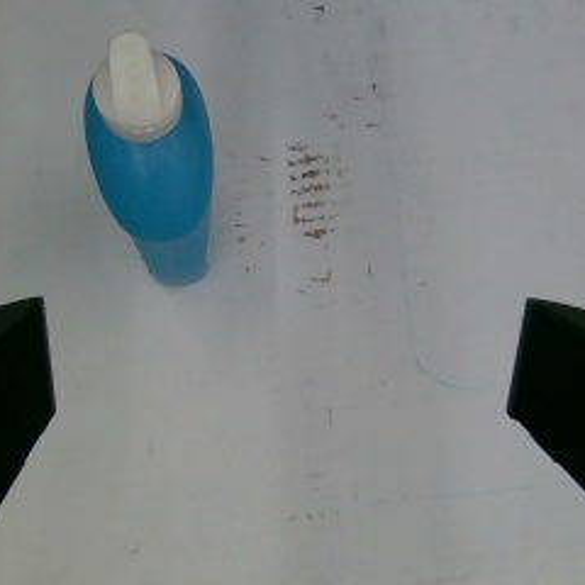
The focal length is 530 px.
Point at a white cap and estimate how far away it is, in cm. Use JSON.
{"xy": [135, 84], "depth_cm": 19.3}
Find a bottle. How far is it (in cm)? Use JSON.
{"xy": [147, 125], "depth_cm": 20.1}
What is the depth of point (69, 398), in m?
0.366
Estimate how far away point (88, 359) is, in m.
0.370
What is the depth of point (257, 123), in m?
0.397
